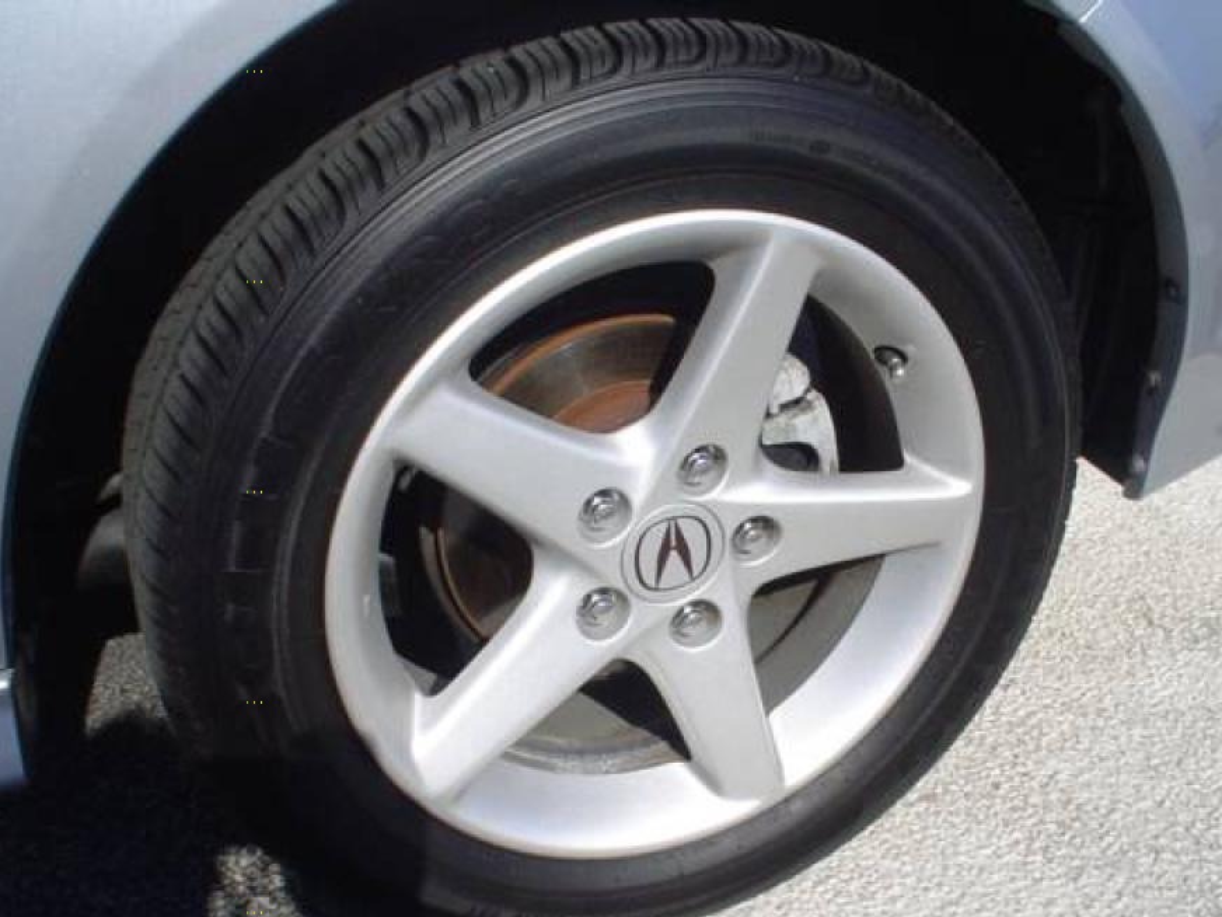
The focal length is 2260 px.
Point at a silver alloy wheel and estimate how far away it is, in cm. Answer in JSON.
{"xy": [664, 544], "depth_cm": 146.4}
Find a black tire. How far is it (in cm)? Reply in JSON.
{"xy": [421, 265], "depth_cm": 130.5}
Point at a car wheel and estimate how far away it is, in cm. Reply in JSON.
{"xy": [607, 474], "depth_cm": 142.5}
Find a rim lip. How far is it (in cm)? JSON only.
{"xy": [823, 693], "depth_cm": 161.7}
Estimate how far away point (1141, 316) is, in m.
1.598
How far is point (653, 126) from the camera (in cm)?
133.0
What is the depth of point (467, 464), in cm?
138.3
